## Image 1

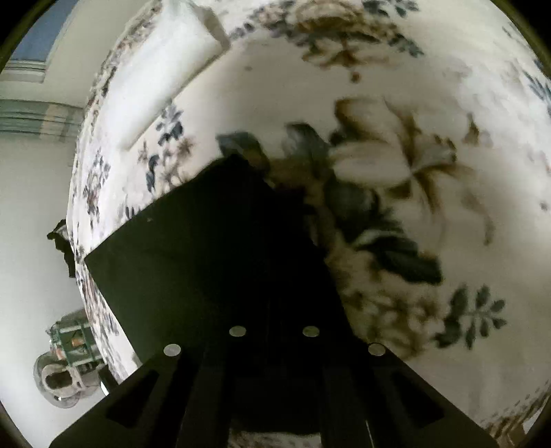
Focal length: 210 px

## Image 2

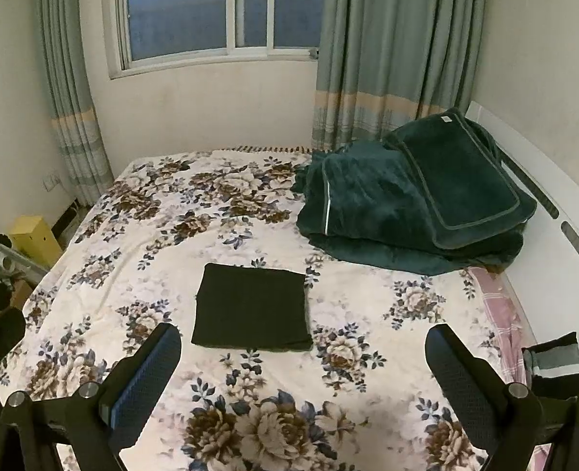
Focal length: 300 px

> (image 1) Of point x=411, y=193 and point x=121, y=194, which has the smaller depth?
Point x=411, y=193.
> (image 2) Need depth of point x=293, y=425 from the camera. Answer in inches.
~26.7in.
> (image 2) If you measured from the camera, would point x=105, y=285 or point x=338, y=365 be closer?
Point x=338, y=365.
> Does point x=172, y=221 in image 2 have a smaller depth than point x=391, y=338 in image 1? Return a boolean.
False
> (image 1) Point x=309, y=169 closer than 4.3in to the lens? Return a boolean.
False
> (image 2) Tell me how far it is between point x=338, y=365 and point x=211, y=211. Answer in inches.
~33.2in.
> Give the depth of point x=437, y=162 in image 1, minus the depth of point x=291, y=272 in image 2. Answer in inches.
-35.4in.
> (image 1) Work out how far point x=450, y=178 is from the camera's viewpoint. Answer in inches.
~4.7in.
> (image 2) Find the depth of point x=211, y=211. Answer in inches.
~50.8in.
